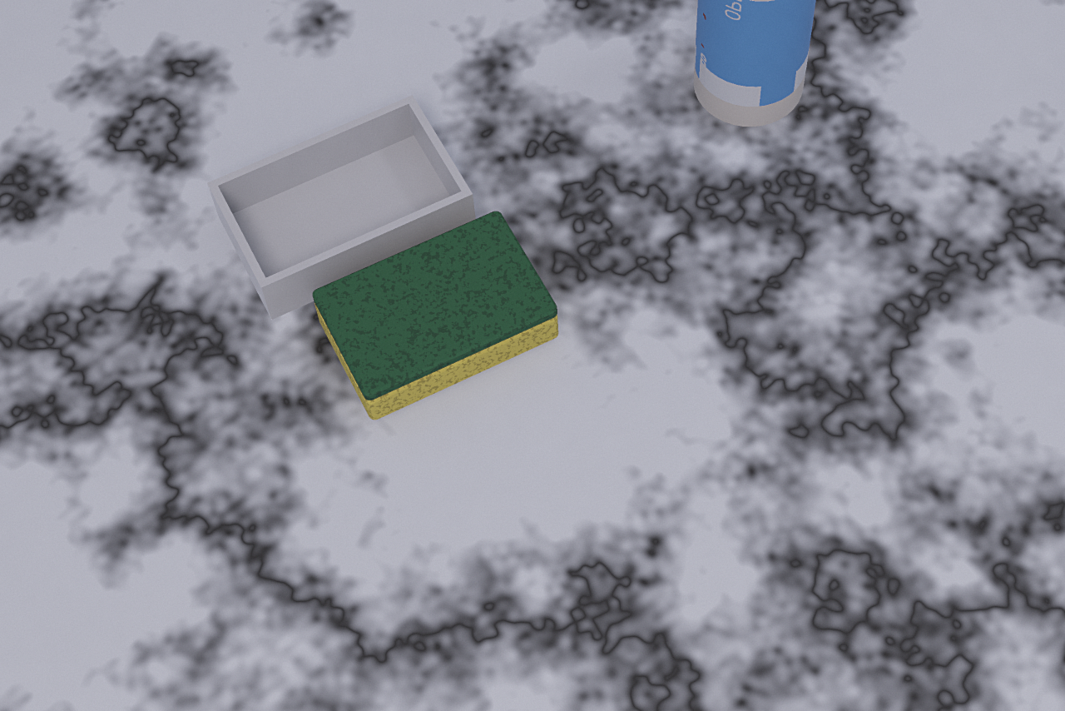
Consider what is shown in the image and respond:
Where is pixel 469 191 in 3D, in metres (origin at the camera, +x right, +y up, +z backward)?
(-0.027, 0.071, -0.786)

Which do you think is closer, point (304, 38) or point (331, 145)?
point (331, 145)

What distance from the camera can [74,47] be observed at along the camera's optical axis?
2.852 feet

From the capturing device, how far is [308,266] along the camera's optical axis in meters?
0.77

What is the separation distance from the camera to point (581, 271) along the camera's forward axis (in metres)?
0.80

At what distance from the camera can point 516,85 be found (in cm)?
84.7

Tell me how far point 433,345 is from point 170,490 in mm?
124

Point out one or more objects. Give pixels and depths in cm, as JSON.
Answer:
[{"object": "tray", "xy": [340, 203], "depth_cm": 81.4}]

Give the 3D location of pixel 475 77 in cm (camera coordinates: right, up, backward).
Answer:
(-2.7, 13.0, -85.0)

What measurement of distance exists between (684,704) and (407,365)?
0.580ft

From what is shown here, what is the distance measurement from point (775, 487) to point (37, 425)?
12.19 inches

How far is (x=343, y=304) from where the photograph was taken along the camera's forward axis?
763 millimetres

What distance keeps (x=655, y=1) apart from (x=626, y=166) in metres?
0.10

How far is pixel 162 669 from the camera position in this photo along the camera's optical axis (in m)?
0.71

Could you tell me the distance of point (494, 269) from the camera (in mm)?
769

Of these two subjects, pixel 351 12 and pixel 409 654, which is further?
pixel 351 12

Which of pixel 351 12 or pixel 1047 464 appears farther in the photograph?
pixel 351 12

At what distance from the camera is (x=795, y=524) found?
732 mm
